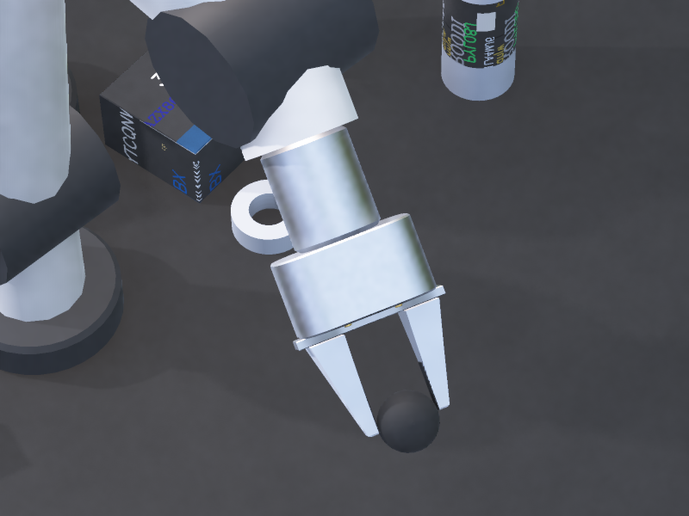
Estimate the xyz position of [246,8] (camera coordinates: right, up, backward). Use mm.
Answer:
(-59, 152, -1688)

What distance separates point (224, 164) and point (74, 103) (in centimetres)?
13.2

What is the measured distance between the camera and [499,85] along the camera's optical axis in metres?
2.253

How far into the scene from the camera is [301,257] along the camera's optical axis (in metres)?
1.716

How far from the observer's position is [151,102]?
218.0cm

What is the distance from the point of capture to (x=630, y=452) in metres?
2.051

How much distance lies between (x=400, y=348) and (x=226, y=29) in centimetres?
49.1

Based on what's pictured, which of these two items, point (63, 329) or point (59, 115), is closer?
point (59, 115)

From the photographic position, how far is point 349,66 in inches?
68.81

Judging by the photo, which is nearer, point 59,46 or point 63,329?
point 59,46

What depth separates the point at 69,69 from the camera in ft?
7.358

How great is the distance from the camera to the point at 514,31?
221.8 cm

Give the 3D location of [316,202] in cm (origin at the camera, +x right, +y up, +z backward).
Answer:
(-1.7, 3.4, -171.8)

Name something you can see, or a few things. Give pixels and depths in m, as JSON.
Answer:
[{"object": "ball", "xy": [408, 421], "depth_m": 1.736}]

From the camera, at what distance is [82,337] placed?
81.91 inches

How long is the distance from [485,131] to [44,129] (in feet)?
1.508

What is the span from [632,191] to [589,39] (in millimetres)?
163

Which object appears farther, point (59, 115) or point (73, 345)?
point (73, 345)
